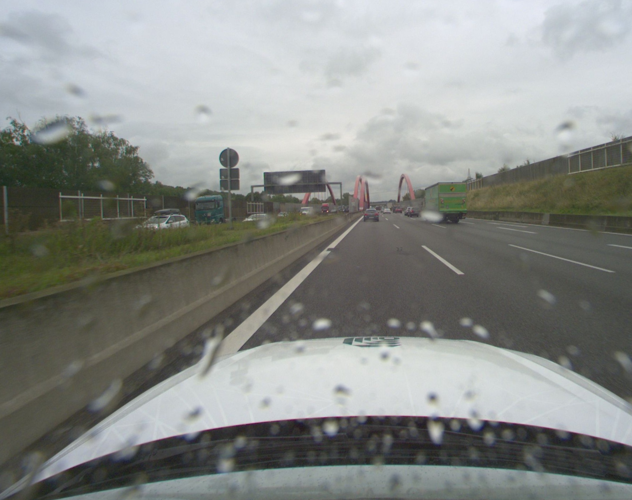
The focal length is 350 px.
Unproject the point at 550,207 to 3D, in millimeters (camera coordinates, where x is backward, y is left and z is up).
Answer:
(-29558, -22255, 3820)

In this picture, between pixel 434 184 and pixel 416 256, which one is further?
pixel 434 184

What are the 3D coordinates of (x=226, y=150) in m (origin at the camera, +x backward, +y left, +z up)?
(-13.49, 3.33, 3.80)

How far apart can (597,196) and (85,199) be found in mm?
43234

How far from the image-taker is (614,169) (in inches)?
1027

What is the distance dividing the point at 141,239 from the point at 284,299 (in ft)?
9.36

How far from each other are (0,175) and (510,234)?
52.3 m

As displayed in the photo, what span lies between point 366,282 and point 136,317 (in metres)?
4.21

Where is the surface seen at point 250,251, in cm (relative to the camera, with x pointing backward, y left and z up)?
(-722, 126, 0)

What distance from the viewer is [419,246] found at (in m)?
13.2

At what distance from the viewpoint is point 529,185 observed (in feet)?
132

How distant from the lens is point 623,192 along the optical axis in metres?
21.1

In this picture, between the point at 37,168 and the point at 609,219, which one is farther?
the point at 37,168

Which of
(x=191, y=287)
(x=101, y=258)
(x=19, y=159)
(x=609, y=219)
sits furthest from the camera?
(x=19, y=159)

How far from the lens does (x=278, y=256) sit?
903 centimetres

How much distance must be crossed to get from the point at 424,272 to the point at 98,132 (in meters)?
65.8

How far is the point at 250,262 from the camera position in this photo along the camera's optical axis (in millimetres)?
7131

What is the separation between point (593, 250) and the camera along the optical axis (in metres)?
10.4

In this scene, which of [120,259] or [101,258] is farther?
[101,258]

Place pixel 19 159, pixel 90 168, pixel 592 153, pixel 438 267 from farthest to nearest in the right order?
pixel 90 168, pixel 19 159, pixel 592 153, pixel 438 267

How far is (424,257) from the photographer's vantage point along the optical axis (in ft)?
33.4

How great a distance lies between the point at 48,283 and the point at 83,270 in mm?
905

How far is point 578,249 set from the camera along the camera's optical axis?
11025mm
